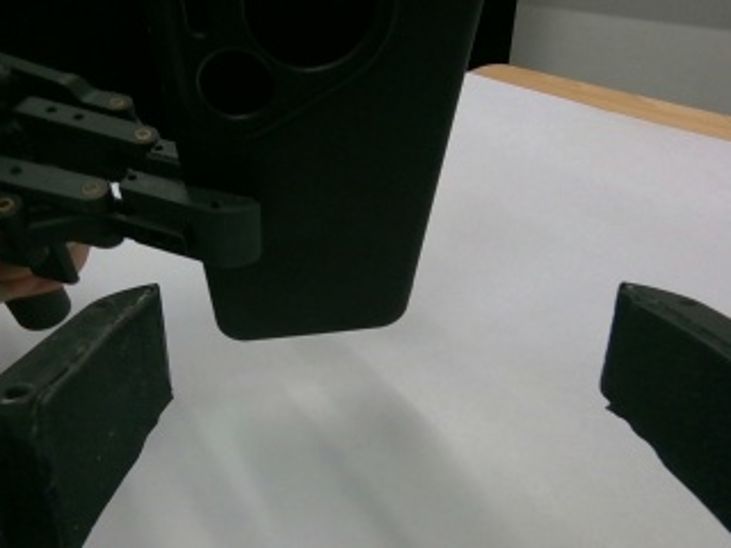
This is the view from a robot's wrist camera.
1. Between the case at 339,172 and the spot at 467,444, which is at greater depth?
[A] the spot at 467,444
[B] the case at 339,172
A
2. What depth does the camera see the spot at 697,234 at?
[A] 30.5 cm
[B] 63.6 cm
A
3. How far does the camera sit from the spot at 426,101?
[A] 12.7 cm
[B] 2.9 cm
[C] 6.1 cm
A
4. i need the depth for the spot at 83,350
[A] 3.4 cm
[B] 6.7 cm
B
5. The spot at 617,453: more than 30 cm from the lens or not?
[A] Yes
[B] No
B
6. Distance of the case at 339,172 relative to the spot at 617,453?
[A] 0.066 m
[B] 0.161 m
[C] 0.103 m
B
